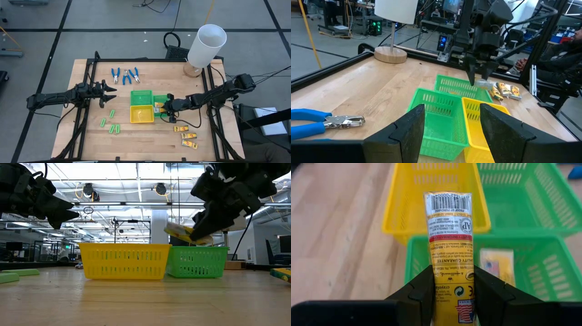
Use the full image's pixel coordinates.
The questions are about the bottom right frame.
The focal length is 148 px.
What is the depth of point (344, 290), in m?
0.177
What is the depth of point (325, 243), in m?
0.210
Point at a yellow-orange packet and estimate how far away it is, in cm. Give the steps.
Location: (450, 257)
Opposite edges: (430, 259), (473, 258)
Size in pixels = sqrt((473 - 430)**2 + (259 - 258)**2) = 43 px
Physical size ~ 2.6 cm
Depth = focal length * physical size / size in pixels = 148 * 2.6 / 43 = 8.9 cm
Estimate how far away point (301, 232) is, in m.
0.220
